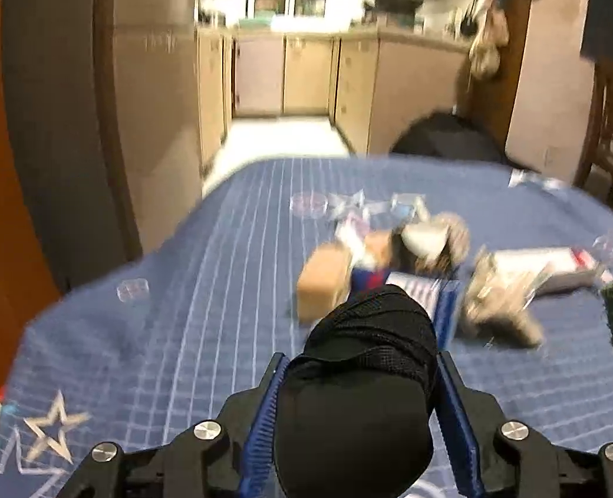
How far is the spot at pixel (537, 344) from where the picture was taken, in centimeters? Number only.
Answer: 21.2
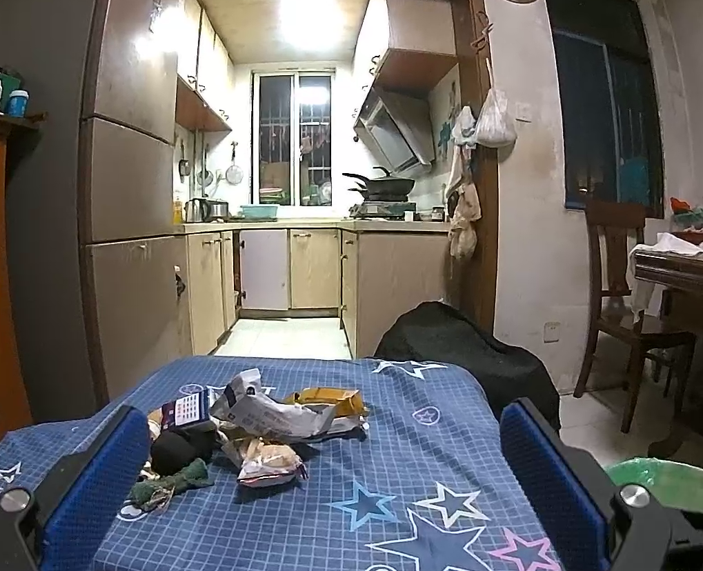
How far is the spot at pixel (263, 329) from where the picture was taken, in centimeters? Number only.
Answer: 311.4
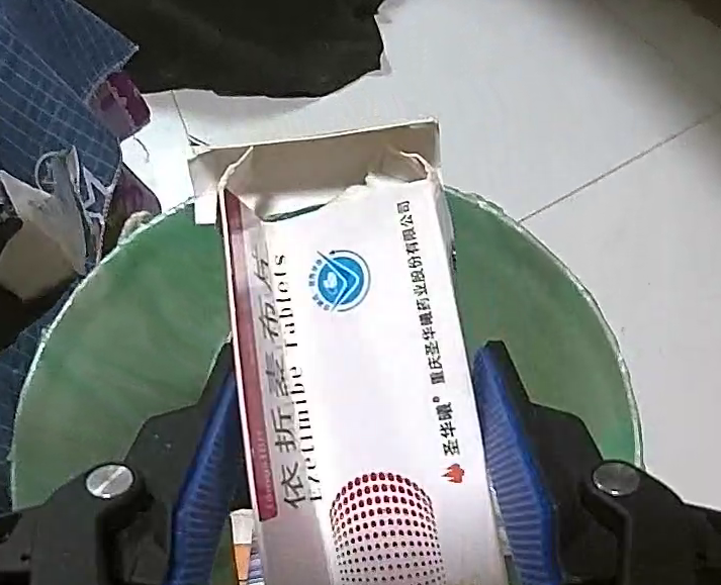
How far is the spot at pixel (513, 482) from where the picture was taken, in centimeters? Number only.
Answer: 8.9
